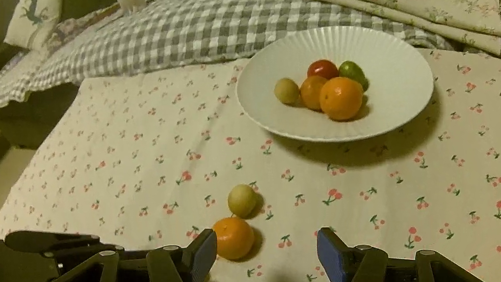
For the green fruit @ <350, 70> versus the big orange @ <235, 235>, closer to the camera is the big orange.
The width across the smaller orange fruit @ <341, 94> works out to 40 millimeters.
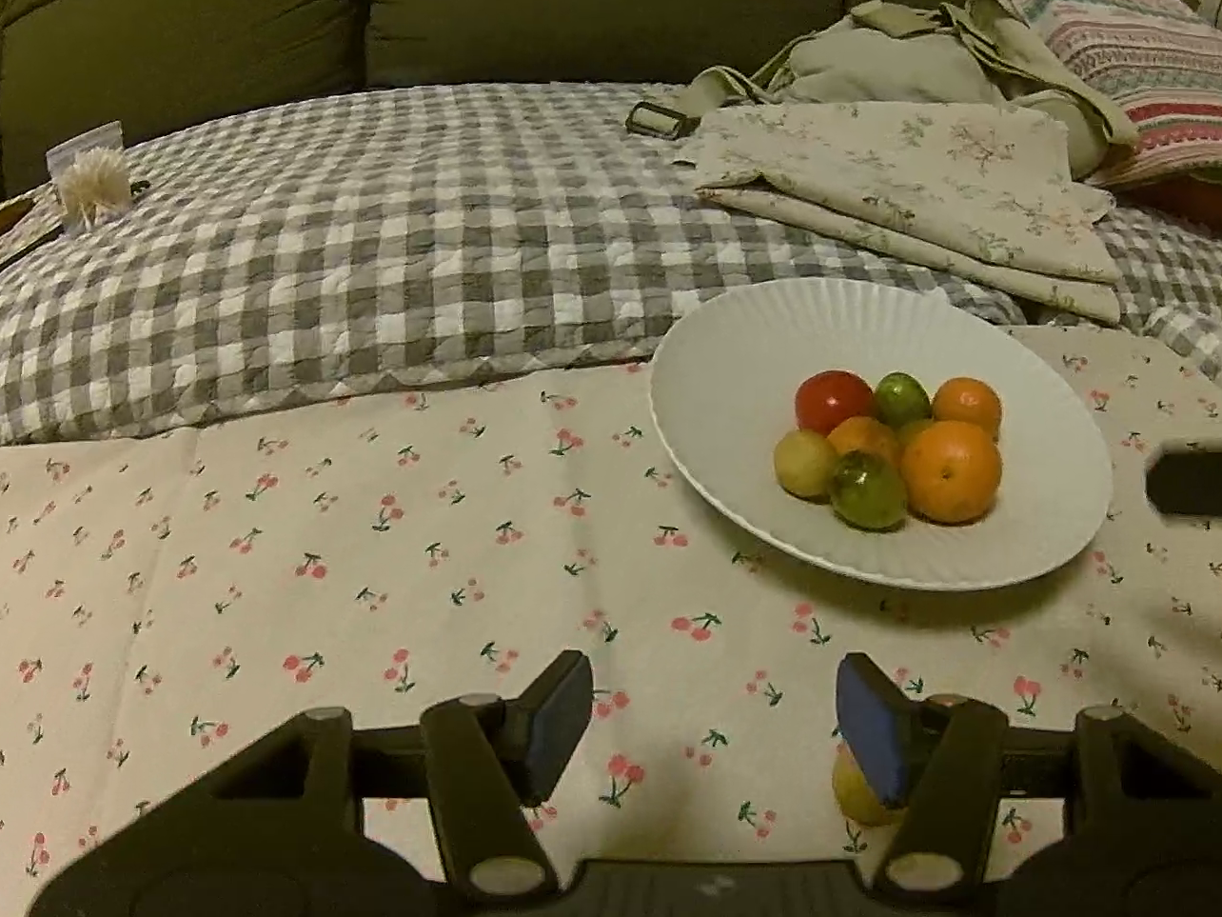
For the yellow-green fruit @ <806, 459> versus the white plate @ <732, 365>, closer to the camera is the yellow-green fruit.
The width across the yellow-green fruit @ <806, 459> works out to 24 millimeters.
